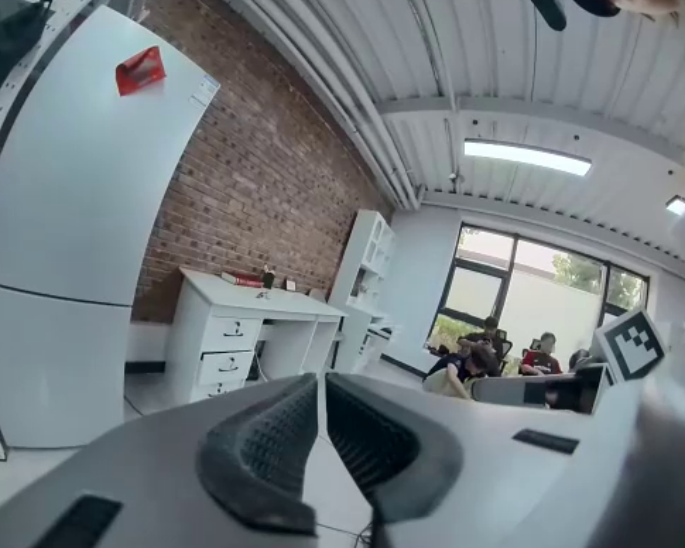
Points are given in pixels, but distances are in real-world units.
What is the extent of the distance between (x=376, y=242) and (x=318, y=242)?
2.566 feet

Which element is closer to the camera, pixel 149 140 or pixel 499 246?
pixel 149 140

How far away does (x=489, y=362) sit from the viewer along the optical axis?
1757 mm

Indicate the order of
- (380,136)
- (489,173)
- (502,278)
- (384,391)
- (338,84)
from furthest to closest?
(502,278), (489,173), (380,136), (338,84), (384,391)

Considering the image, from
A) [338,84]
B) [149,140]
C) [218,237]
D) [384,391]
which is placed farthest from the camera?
[338,84]

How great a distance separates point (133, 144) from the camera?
1.215 ft

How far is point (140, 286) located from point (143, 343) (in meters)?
0.368

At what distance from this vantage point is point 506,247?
3034 millimetres

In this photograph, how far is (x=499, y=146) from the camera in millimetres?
1470

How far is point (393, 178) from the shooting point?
262.7 cm

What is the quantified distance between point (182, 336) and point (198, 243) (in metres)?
0.580

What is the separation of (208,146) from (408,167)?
2.559 m

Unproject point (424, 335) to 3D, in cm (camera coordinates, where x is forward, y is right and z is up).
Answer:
(310.5, 124.7, -92.4)

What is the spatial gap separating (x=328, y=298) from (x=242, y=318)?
160.5cm

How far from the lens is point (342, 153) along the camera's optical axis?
2083mm

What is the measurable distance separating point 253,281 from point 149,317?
71.3cm

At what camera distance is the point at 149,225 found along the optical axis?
0.484m

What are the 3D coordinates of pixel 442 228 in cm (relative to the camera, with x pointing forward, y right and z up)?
(324.7, 160.3, 72.2)

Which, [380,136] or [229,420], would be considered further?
[380,136]

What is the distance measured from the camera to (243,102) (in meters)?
1.087

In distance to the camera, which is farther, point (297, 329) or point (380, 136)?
point (380, 136)

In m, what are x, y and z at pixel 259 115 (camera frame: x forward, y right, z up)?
(1.212, -0.556, 1.123)

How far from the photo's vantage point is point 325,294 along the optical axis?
2.488 meters
